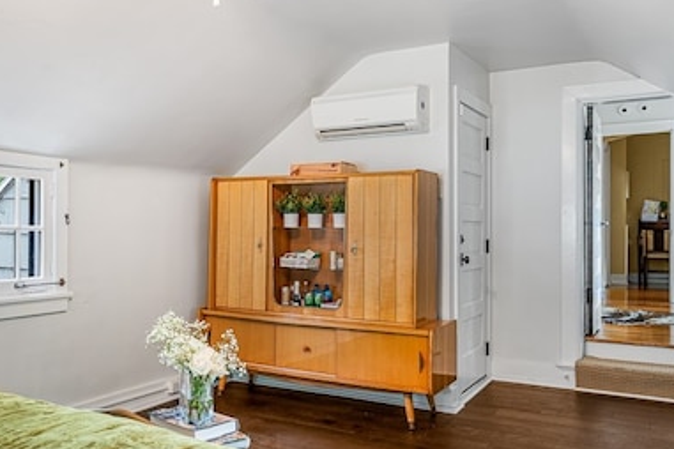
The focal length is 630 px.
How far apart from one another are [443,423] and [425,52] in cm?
234

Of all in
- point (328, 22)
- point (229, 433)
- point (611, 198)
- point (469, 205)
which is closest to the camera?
point (229, 433)

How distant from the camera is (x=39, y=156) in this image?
3342 millimetres

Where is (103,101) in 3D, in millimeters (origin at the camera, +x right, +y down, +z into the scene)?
(-1248, -656, 3270)

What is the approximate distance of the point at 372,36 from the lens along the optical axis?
3.98m

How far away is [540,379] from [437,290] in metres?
1.26

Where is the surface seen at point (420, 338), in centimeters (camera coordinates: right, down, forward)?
(47, 66, 369)

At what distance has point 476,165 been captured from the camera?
4.66 metres

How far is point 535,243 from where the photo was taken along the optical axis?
483 cm

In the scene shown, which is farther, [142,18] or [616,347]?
[616,347]

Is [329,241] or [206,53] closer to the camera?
[206,53]

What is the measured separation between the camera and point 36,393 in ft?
10.9

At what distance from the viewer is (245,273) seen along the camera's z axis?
428 centimetres

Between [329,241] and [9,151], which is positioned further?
[329,241]

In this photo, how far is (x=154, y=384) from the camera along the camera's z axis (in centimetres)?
408

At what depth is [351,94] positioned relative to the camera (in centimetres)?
434

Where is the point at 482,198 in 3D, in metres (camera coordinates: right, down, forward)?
(1.05, -0.19, 4.80)

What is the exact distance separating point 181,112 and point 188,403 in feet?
6.45

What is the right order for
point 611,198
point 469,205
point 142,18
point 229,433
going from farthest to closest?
point 611,198 → point 469,205 → point 142,18 → point 229,433

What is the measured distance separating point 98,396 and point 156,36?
2.15 m

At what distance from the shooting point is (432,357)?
145 inches

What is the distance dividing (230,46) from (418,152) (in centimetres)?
143

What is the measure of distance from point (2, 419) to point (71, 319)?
7.32ft
